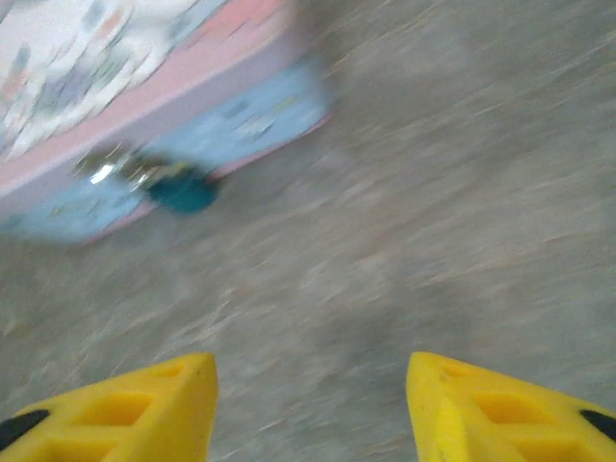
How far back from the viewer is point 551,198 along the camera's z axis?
0.156 metres

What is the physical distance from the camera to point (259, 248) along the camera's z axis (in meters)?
0.186

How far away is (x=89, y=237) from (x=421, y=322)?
0.587 ft

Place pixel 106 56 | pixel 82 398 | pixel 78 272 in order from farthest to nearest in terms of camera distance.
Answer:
pixel 78 272
pixel 106 56
pixel 82 398

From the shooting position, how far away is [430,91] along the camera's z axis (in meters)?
0.174

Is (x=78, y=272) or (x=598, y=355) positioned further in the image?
(x=78, y=272)

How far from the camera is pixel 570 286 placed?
5.90 inches

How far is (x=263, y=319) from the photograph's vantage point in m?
0.181

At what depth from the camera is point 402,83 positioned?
0.584 ft

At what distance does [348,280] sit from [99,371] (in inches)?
5.67

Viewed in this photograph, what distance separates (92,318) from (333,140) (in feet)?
0.532

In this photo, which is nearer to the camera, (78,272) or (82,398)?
(82,398)

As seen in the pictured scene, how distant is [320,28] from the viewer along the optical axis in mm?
193

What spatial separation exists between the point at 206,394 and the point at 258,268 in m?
0.101

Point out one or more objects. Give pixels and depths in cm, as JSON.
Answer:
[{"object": "pastel tin", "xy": [144, 106], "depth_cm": 12.4}, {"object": "teal-blue padlock", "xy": [183, 191], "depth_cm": 17.6}]

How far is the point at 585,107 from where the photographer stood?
15.7cm

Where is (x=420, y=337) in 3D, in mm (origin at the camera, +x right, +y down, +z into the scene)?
(47, 47, 162)

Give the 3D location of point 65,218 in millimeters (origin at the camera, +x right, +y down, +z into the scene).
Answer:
(-116, -4, 176)
